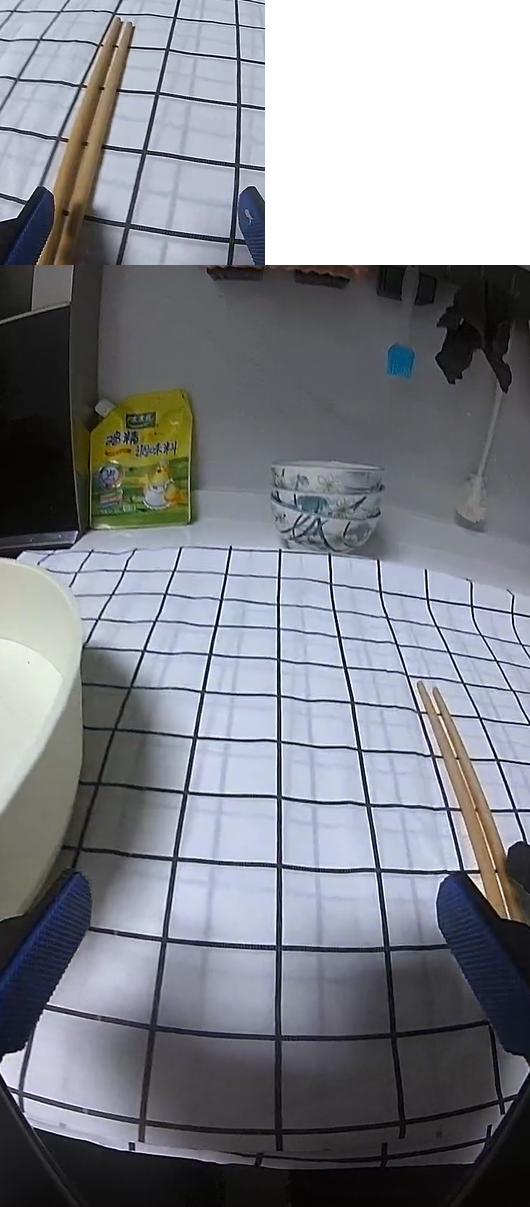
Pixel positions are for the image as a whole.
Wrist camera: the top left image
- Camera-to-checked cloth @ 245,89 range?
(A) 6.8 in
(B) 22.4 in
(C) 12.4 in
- (A)
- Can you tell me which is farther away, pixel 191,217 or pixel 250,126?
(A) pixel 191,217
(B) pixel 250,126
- (B)
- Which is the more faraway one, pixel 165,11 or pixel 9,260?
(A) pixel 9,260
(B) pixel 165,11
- (B)
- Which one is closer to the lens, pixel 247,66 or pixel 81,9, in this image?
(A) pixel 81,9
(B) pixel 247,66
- (B)
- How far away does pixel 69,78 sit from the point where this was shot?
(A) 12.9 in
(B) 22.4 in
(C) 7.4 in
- (C)
